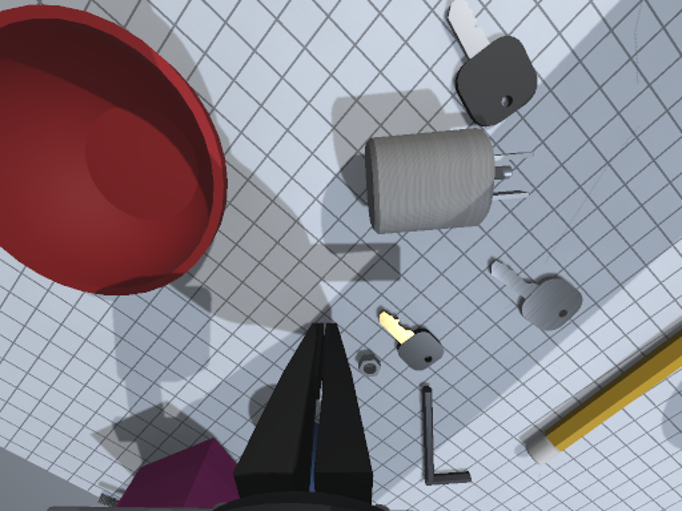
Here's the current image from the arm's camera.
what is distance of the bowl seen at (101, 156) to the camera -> 12.1 centimetres
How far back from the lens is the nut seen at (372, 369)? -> 15.6 centimetres
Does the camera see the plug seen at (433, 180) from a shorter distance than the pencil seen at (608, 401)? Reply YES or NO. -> YES
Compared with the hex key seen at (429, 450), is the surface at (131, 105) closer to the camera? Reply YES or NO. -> YES
